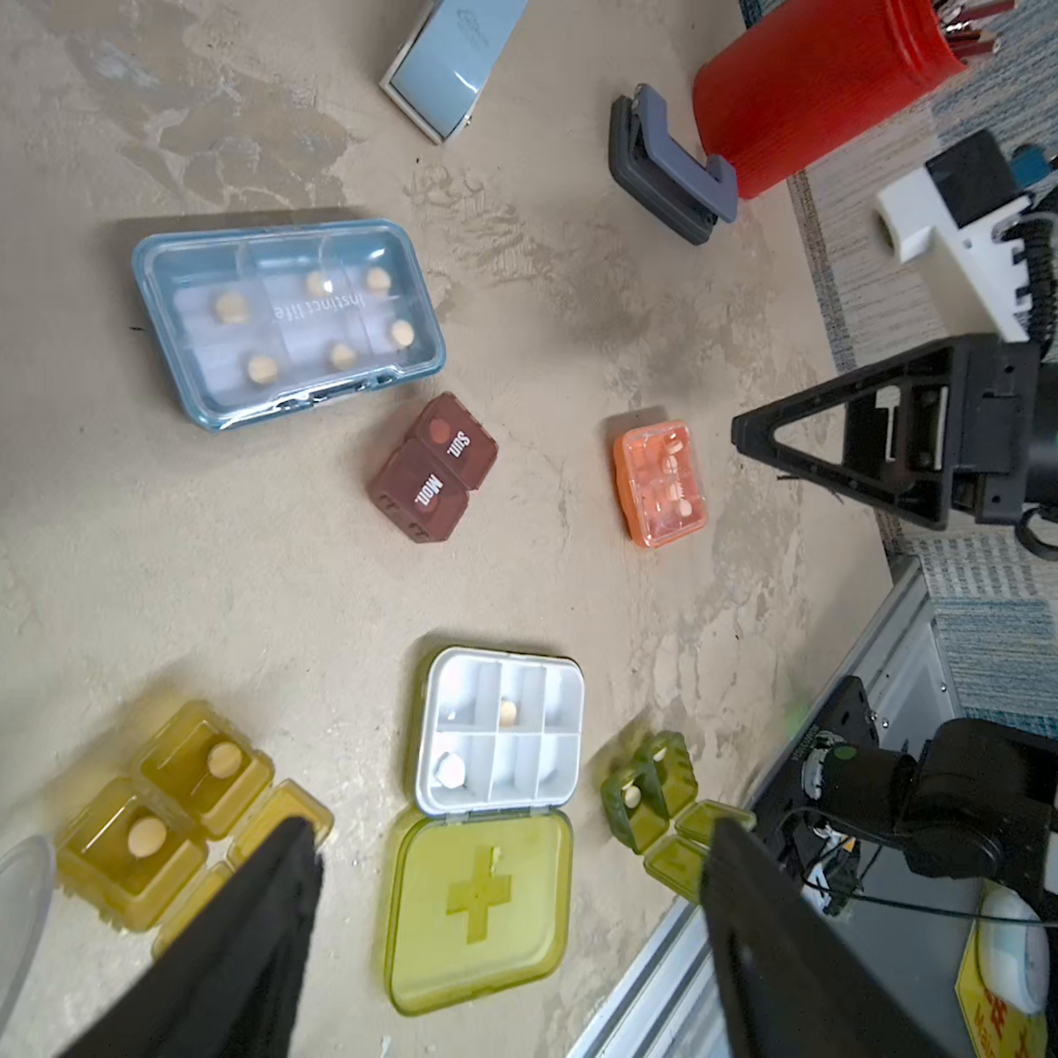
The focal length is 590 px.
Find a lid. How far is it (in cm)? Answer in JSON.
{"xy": [294, 321], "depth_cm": 22.8}
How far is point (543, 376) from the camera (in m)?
0.334
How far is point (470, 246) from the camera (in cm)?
31.2
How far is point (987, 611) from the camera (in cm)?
62.5
